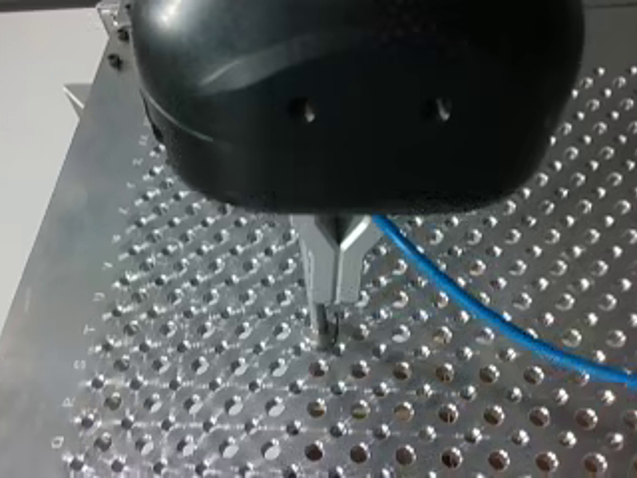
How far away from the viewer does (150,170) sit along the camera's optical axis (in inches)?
14.93

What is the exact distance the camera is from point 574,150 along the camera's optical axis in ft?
1.196

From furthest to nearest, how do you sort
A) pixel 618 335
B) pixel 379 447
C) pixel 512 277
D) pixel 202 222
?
pixel 202 222
pixel 512 277
pixel 618 335
pixel 379 447

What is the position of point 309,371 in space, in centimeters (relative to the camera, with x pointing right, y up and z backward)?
(-0.4, -6.5, -29.5)

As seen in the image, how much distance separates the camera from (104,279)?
334 millimetres

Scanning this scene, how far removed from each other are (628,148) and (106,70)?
0.348 meters

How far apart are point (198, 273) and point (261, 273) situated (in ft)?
0.118

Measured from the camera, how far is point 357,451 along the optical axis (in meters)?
0.274

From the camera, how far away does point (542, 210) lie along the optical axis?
0.341 meters

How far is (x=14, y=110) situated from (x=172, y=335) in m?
0.275

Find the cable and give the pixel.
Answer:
[508, 329]

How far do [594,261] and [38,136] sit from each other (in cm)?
38.6

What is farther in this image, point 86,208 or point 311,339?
point 86,208

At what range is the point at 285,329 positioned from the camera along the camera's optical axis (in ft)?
1.021

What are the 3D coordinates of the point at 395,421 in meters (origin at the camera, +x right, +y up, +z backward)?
(0.035, -0.084, -0.278)

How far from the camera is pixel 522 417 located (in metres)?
0.276

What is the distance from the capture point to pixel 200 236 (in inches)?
13.64

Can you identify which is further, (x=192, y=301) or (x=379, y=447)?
(x=192, y=301)
